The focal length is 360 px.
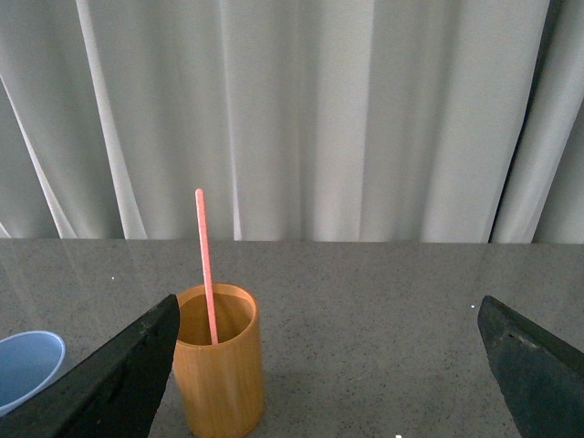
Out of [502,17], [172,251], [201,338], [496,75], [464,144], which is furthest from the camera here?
[172,251]

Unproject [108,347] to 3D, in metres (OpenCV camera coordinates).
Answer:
(-0.039, 0.026, 0.077)

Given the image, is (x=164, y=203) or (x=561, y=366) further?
(x=164, y=203)

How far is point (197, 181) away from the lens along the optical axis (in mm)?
636

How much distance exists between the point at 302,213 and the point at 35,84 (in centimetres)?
45.6

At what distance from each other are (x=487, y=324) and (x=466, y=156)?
0.542m

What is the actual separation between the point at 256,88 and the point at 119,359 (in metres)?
0.505

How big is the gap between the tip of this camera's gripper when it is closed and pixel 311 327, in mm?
391

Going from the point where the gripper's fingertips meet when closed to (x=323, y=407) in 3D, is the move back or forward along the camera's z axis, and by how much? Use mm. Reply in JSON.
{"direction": "forward", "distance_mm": 275}

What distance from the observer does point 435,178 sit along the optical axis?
1.961ft

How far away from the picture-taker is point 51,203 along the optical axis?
0.629 meters

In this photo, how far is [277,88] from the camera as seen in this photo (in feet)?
1.745

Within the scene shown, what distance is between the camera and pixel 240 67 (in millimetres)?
509

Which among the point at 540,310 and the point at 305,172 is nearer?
the point at 540,310

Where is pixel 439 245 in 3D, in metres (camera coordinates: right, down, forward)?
(0.260, 0.038, 0.640)

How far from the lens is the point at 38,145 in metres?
0.562

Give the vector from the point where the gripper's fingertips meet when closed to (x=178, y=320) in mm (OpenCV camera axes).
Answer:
(-40, 5, 1)

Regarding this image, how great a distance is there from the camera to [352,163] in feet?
1.896

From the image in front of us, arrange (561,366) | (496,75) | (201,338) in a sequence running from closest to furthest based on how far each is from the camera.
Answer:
1. (561,366)
2. (201,338)
3. (496,75)

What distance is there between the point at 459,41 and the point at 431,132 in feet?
0.427

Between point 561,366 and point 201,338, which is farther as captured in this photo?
point 201,338

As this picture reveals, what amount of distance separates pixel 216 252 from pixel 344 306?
245mm

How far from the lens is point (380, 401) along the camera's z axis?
0.380 m

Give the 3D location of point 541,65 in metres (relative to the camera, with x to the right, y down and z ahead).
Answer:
(0.364, -0.232, 0.526)

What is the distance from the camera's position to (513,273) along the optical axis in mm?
570

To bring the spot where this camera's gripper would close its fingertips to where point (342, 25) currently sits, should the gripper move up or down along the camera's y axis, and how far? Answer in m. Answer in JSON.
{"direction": "up", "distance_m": 0.288}

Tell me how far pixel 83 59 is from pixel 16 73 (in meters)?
0.088
